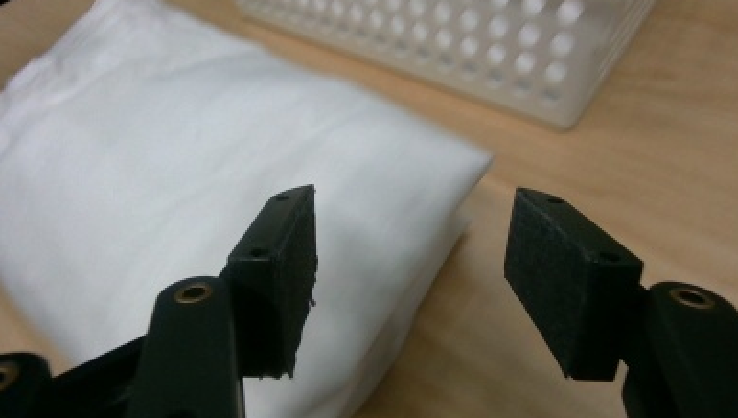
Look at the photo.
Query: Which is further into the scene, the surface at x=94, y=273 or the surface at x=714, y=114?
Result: The surface at x=714, y=114.
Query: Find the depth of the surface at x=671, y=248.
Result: Around 17.5 cm.
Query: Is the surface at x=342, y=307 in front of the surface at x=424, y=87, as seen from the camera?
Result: yes
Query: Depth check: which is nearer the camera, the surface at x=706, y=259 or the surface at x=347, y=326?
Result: Should be the surface at x=347, y=326.
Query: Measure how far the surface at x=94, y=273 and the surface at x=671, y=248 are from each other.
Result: Straight line: 23.9 cm.
